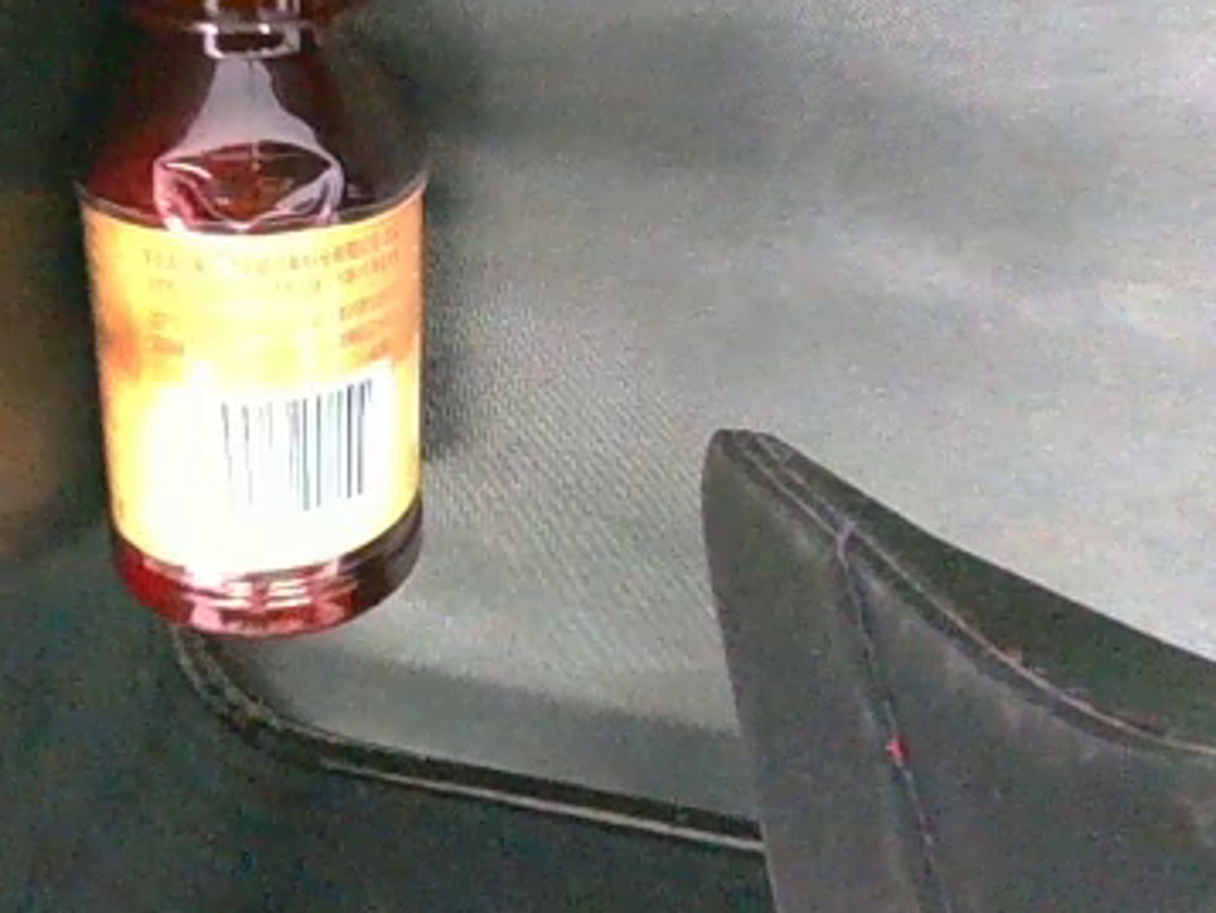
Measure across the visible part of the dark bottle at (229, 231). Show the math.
Physical span ≈ 4.1 cm
Endpoints: (86, 231), (420, 231)
Span in the image = 420 - 86 = 334 px
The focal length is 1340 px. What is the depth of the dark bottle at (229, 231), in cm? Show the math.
Depth = focal length · physical span / span in the image = 1340 · 4.1 / 334 = 16.4 cm
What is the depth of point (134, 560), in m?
0.182
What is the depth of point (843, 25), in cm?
17.0
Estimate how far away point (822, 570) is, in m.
0.110
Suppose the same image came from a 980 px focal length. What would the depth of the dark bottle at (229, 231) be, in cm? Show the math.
Depth = focal length · physical span / span in the image = 980 · 4.1 / 334 = 12.0 cm
